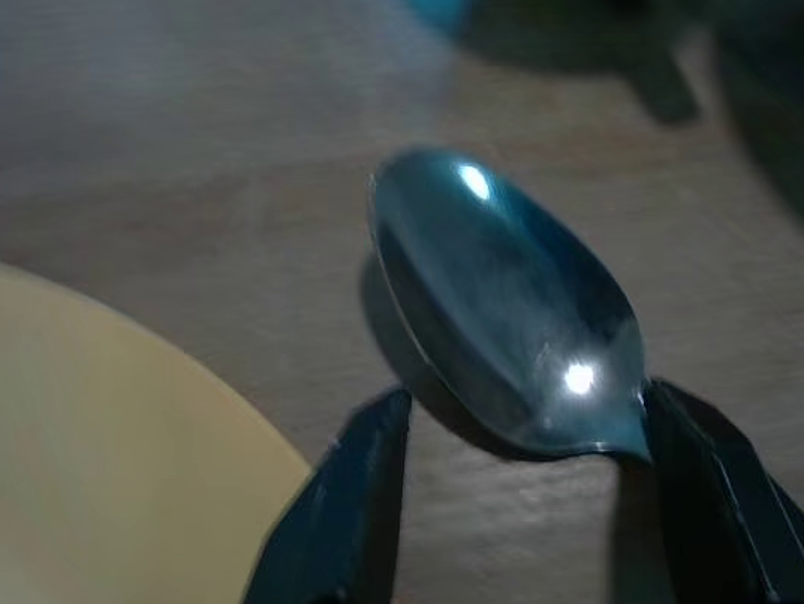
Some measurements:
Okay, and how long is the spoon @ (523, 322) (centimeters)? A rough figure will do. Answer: 7 cm.
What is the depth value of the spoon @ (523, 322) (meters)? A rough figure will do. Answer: 0.10 m.
